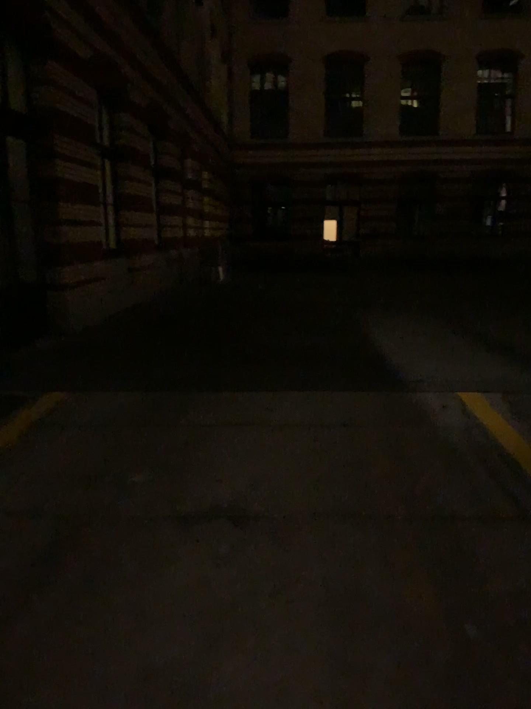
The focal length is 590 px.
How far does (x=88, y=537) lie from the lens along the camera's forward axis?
8.77 ft

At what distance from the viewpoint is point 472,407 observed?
13.8 feet

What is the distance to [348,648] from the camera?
2.01 m

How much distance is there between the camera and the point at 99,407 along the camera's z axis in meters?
4.33

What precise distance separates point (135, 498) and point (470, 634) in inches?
66.5

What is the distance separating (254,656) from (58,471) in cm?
180

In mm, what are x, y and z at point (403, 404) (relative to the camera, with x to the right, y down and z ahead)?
(1027, 424, 4344)

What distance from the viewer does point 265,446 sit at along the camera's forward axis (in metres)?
3.64

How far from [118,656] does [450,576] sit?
1312 mm

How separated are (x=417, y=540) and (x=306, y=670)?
36.1 inches

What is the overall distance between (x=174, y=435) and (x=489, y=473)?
6.28 feet

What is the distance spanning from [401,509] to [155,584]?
1241mm

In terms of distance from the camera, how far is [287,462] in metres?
3.41

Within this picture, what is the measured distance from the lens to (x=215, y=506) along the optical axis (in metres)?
2.92

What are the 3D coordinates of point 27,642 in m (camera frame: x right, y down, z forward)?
(-0.82, 1.03, 2.05)

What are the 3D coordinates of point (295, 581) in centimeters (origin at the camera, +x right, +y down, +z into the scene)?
(13, 94, 235)

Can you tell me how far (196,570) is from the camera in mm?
2424

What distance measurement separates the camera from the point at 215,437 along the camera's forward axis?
3764 millimetres
